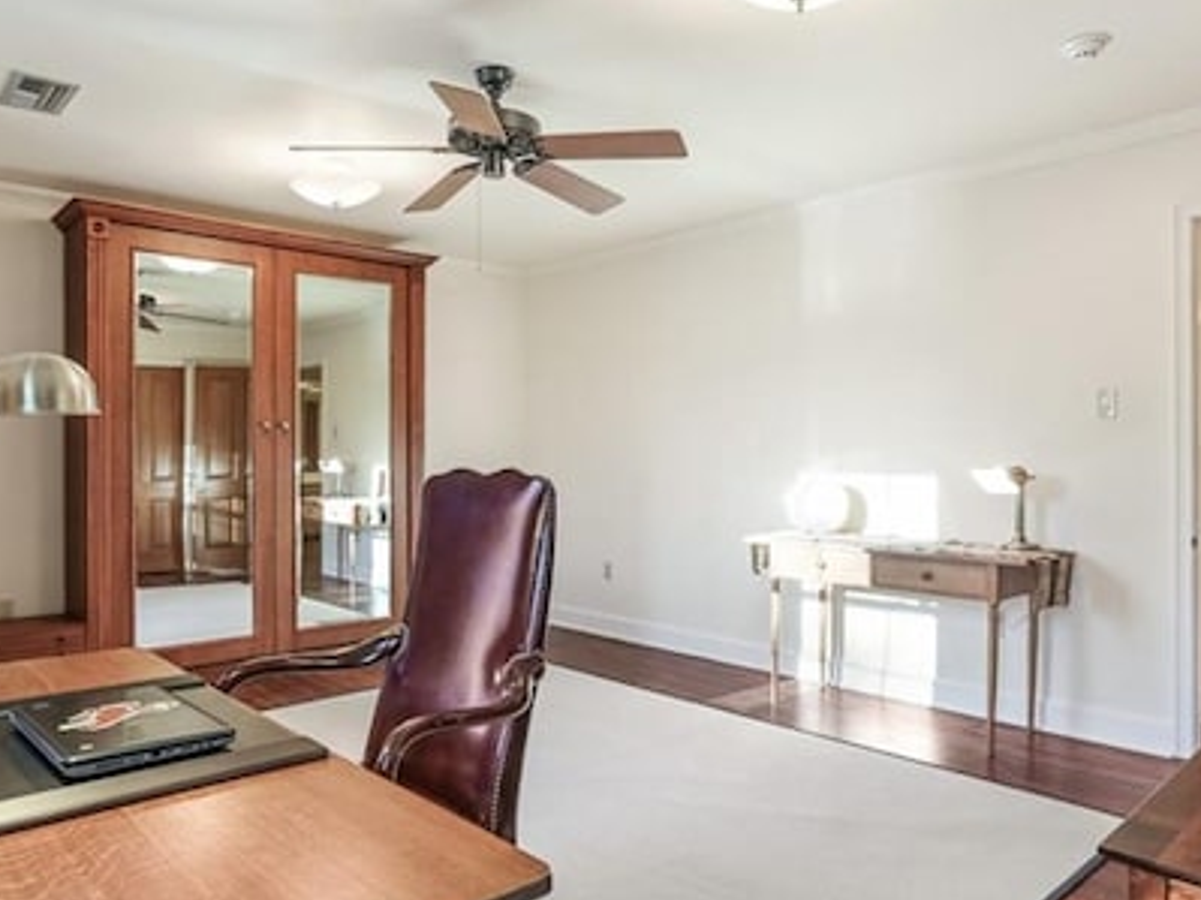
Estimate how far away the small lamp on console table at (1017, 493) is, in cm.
389.5
